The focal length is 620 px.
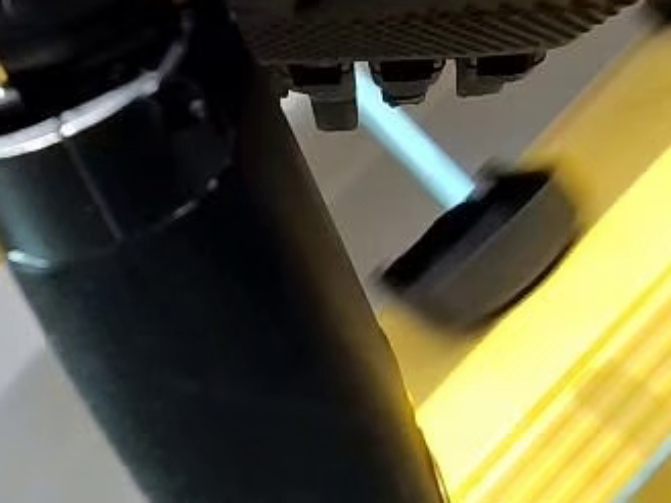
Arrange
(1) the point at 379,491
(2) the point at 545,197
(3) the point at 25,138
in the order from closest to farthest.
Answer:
(3) the point at 25,138 → (1) the point at 379,491 → (2) the point at 545,197

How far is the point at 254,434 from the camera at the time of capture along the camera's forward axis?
0.068 m

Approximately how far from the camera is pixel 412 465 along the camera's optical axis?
80 millimetres

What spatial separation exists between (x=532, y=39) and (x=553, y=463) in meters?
0.228

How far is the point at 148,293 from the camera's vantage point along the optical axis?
0.060 metres

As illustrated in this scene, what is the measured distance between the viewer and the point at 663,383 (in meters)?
0.262

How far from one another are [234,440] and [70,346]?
0.065 ft

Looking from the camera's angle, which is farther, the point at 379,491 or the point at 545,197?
the point at 545,197

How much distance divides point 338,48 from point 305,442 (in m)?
0.047

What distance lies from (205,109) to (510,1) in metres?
0.035

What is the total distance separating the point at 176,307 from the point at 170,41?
0.025 m

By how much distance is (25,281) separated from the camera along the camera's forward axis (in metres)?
0.062

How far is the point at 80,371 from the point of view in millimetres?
65

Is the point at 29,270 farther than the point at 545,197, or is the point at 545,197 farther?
the point at 545,197

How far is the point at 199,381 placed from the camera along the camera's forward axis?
0.212 ft

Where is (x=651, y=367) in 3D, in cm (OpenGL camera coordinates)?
(13.3, -4.8, -26.3)

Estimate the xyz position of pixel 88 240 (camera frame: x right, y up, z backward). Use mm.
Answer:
(-23, 1, -58)

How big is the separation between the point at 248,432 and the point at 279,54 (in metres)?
0.045

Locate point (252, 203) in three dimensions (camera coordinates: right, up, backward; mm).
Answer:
(-8, 5, -62)

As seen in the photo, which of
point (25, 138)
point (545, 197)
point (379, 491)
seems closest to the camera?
point (25, 138)

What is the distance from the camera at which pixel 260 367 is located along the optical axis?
0.216ft

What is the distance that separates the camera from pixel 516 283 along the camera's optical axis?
36.7 centimetres
